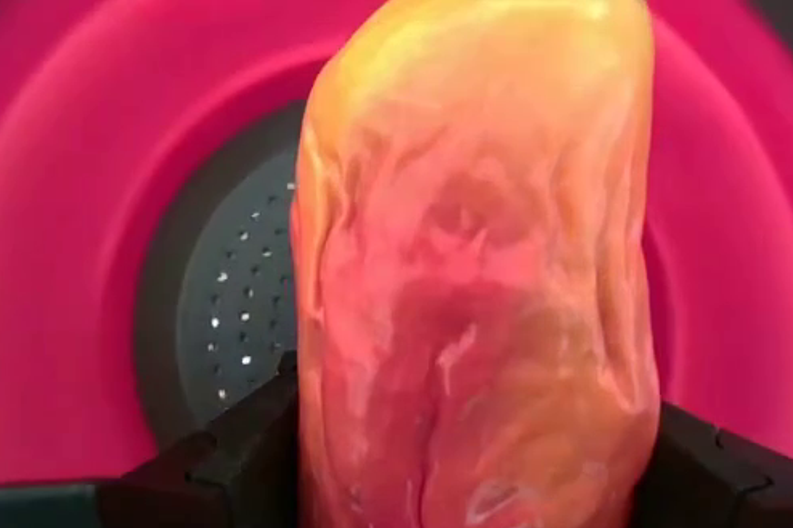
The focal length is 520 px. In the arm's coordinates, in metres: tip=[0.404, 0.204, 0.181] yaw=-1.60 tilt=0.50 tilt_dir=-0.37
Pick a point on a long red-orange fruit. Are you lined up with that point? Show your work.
Long red-orange fruit: at (480, 286)
Going straight down, the gripper lands at: (442, 381)
Error right in the picture ≈ -0.010 m (measured in the arm's xy plane; from this camera angle, the point appears right of the landing spot)
Error up in the picture ≈ 0.014 m
Picture right, in the arm's axes = (cos(yaw), sin(yaw)) = (cos(-1.60), sin(-1.60)) = (-0.029, -1.000)
Picture up, in the arm's axes = (-sin(yaw), cos(yaw)) = (1.000, -0.029)
Move = error right * picture right + error up * picture up = -0.010 * (-0.029, -1.000) + 0.014 * (1.000, -0.029) = (0.014, 0.010) m
Target = tip + move = (0.404, 0.204) + (0.014, 0.010) = (0.418, 0.214) m
Distance to move = sqrt(0.014^2 + 0.010^2) = 0.017 m
Lined up (within 0.02 m)? 0.017 < 0.02, so yes
